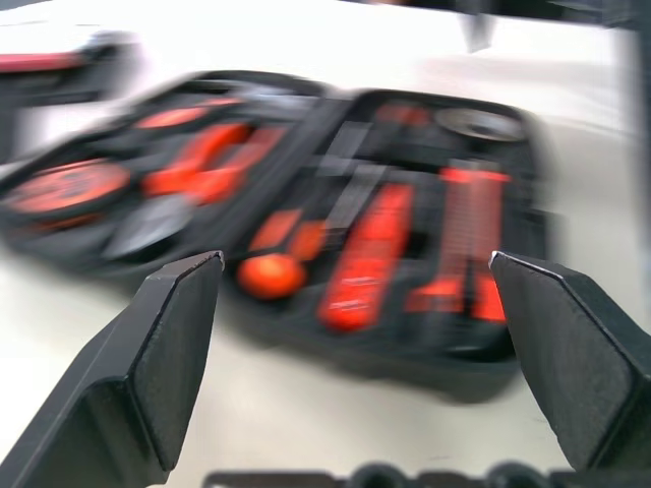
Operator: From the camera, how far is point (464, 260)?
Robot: 187 mm
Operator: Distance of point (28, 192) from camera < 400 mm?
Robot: Yes
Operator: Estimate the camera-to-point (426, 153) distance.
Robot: 264 mm
